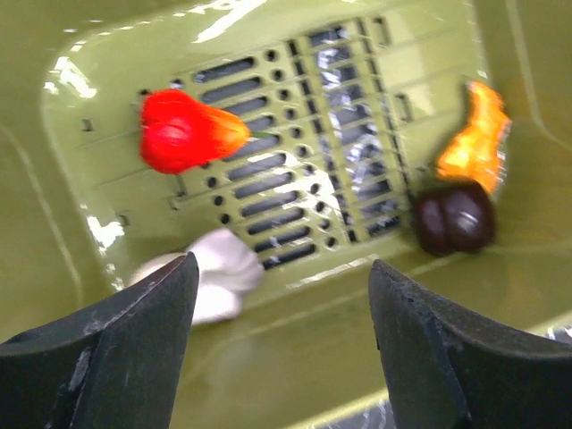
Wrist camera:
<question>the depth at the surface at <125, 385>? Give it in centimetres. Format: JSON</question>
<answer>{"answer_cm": 8}</answer>
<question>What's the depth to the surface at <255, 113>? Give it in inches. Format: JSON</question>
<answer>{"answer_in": 12}</answer>
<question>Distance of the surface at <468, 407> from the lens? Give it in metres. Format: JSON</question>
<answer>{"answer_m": 0.06}</answer>
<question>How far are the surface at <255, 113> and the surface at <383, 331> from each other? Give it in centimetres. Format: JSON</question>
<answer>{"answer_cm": 23}</answer>
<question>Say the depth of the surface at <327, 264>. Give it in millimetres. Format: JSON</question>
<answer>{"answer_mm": 329}</answer>
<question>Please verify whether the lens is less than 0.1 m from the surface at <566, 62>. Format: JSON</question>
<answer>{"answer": false}</answer>
